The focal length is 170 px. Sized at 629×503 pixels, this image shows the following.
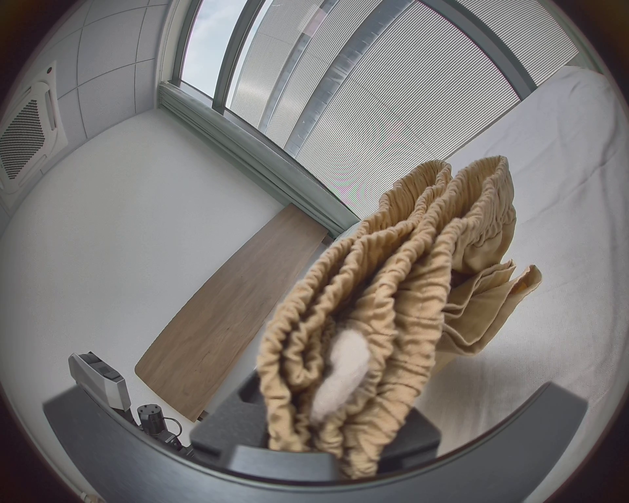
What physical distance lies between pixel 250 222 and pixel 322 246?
1.849 feet

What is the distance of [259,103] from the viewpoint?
1.01 m

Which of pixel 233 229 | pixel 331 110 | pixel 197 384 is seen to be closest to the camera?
pixel 197 384

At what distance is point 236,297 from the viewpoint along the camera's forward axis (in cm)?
86.3

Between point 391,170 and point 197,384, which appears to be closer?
point 197,384

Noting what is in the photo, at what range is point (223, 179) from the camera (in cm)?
120.1

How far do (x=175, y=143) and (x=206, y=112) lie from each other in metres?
0.41

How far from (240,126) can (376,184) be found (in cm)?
117.9

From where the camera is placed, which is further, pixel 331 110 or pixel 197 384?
pixel 331 110

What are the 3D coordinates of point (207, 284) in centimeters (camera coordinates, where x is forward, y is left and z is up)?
(82.5, 57.8, -17.6)

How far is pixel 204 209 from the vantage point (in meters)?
1.04

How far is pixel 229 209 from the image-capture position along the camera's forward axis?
1.13 m

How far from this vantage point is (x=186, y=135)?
119.3 centimetres

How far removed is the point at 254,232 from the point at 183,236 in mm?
471

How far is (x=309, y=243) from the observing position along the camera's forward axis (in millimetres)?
1240

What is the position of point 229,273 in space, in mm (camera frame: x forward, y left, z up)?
(903, 483, -126)

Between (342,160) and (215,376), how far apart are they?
144.7cm

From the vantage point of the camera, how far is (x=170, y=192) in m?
0.95

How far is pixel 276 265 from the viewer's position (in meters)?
1.06

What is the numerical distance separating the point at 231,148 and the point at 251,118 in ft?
1.00

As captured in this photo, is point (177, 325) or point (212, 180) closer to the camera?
point (177, 325)

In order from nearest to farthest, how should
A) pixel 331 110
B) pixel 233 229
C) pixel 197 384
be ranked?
pixel 197 384 → pixel 331 110 → pixel 233 229

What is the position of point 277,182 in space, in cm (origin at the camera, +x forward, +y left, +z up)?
(122.2, 27.6, 52.4)
